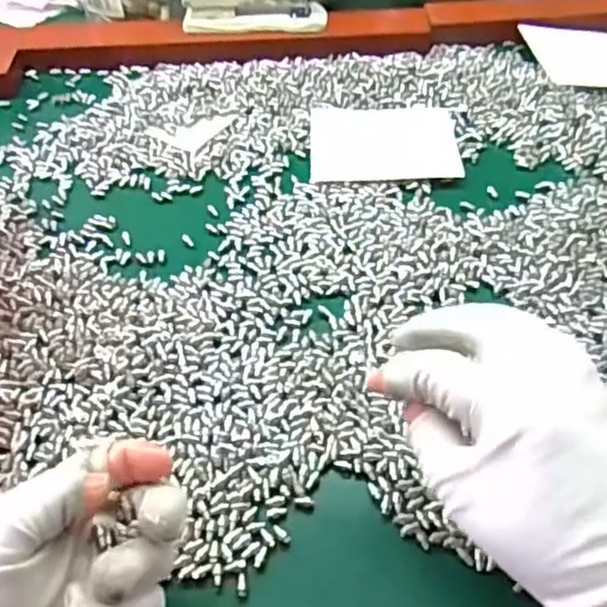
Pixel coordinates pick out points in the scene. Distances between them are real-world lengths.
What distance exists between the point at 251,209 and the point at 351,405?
175 millimetres

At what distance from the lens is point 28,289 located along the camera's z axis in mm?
425

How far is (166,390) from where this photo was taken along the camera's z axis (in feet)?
1.231

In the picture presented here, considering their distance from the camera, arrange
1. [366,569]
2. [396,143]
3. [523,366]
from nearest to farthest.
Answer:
[523,366] < [366,569] < [396,143]

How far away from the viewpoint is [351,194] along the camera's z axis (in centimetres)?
47.8

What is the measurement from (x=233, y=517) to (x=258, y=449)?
3.6 centimetres

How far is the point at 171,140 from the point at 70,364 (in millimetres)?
217

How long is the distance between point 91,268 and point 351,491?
0.227 m

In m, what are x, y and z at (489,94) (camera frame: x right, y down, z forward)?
(0.150, -0.169, 0.538)

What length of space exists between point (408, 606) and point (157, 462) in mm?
133

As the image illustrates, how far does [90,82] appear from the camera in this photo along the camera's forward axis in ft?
1.936

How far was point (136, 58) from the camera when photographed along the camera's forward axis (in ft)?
2.006

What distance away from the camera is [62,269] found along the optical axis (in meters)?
0.438

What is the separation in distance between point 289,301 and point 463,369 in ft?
0.528

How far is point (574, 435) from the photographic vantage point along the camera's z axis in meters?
0.249

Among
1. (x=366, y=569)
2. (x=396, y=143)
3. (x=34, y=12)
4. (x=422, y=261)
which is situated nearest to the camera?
(x=366, y=569)

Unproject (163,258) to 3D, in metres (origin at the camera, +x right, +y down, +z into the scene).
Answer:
(-0.094, -0.030, 0.446)

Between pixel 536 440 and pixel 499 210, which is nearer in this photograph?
pixel 536 440

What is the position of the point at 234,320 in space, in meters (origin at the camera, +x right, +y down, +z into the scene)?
(-0.042, 0.010, 0.408)

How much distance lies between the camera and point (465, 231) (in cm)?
44.6

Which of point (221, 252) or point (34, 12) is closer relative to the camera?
point (221, 252)

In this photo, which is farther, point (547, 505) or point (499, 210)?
point (499, 210)

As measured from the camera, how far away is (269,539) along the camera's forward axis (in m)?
0.321
